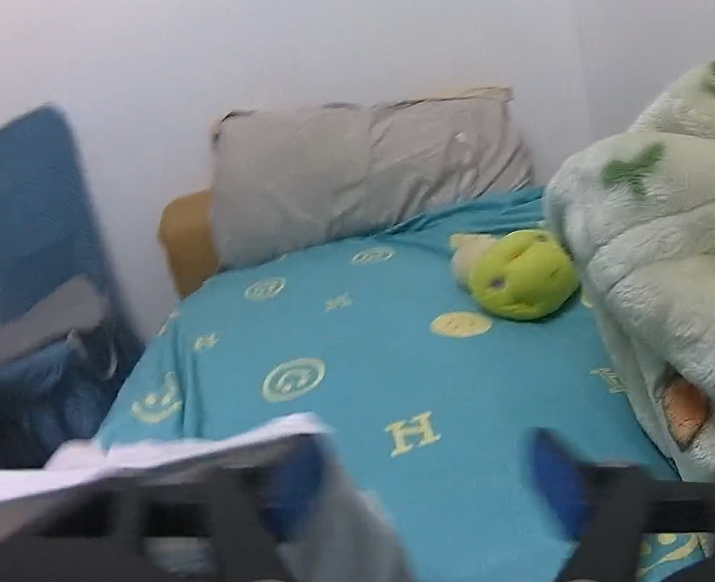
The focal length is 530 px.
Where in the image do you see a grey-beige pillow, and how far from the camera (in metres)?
(366, 175), 1.092 metres

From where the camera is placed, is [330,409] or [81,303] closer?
[330,409]

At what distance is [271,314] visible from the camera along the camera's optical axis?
0.831 m

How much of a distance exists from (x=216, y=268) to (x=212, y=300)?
0.213 m

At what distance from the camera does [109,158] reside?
126.0 cm

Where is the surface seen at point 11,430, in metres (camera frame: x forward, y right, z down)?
(0.949, -0.745, 0.282)

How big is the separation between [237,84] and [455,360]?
973 millimetres

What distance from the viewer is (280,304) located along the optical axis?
871mm

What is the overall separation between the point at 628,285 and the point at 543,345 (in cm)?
29.4

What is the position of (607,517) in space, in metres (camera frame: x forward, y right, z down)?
(0.069, 0.037, 0.034)

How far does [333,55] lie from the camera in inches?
48.64

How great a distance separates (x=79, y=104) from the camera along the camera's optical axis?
3.983ft

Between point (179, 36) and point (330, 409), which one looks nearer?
point (330, 409)

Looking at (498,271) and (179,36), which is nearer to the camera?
(498,271)

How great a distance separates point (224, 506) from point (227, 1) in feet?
4.479

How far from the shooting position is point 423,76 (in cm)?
126.4

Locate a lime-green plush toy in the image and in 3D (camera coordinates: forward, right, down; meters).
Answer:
[519, 274], at (0.621, 0.191, -0.020)

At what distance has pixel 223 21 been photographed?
3.907ft

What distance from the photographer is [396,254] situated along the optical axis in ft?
3.181
